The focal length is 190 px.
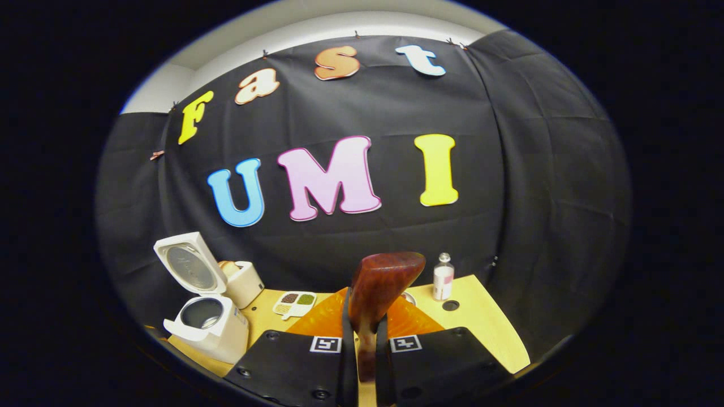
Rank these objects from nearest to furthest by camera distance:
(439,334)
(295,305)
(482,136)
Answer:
1. (439,334)
2. (295,305)
3. (482,136)

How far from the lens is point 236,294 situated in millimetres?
490

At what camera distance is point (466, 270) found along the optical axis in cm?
73.7

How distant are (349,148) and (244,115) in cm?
52.9

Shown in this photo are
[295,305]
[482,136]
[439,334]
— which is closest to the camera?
[439,334]

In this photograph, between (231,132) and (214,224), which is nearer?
(231,132)

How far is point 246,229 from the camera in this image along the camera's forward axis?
68.1cm

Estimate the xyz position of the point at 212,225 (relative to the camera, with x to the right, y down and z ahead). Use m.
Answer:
(-0.740, 0.098, 0.668)

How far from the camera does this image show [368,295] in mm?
71

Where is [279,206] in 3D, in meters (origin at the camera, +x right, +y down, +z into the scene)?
(-0.327, -0.010, 0.664)

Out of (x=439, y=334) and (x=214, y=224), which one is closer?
(x=439, y=334)

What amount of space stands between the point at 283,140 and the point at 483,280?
1231 mm

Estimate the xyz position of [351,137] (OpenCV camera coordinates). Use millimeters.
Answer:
(-41, -293, 619)

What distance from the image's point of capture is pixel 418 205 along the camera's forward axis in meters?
0.669

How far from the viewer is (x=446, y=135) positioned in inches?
24.52

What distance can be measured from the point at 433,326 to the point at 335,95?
786 millimetres

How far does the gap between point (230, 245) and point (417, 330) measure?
92.6 cm

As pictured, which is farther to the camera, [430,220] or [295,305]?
[430,220]

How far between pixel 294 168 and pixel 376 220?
0.380 meters

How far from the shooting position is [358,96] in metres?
0.590

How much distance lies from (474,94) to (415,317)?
3.278 ft

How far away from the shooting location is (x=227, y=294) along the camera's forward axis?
0.456 metres

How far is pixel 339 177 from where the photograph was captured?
64.6cm
